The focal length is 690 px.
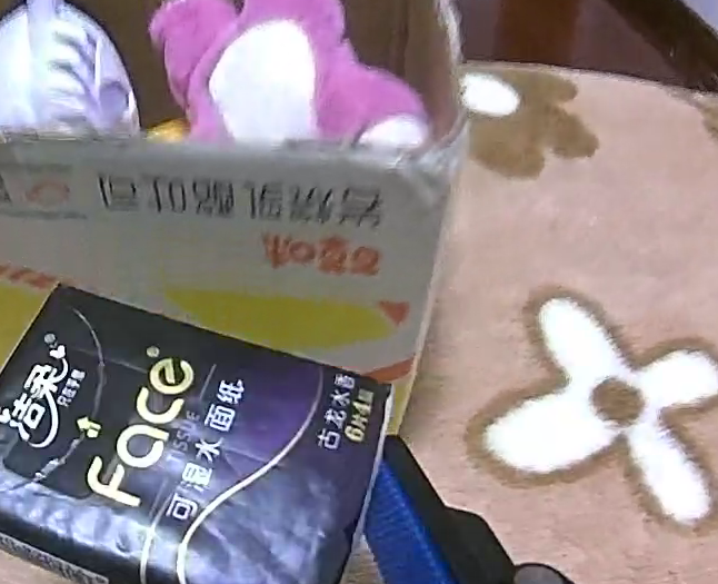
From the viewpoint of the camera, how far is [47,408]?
9.8 cm

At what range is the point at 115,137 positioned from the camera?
11.9 centimetres

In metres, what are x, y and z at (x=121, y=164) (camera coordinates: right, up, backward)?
(-0.044, 0.024, -0.123)

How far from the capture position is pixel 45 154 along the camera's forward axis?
0.398 feet

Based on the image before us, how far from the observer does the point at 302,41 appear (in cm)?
18.1

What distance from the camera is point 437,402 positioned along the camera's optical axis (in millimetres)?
219

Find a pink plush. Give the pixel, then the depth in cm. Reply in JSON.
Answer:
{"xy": [275, 51], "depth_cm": 18.0}

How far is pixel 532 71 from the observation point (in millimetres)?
363

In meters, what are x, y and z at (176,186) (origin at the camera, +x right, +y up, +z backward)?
(-0.035, 0.020, -0.127)

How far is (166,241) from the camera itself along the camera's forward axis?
0.139 m

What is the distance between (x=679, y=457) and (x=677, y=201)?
0.445ft

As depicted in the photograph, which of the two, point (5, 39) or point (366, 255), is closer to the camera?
point (366, 255)

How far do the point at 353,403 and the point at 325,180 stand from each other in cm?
4.1

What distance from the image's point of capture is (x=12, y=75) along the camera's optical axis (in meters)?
0.159

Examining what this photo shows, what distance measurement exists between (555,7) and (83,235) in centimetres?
176.4

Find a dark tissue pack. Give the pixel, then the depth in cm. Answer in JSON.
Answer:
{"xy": [166, 464], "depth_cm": 9.8}

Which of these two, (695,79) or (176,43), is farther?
(695,79)

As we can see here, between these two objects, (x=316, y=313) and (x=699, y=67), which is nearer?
(x=316, y=313)

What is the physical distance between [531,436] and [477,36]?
1393 mm
